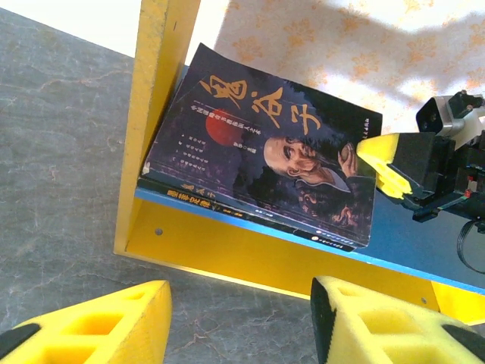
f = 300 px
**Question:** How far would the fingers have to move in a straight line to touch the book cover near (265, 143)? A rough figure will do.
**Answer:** Around 0.20m.

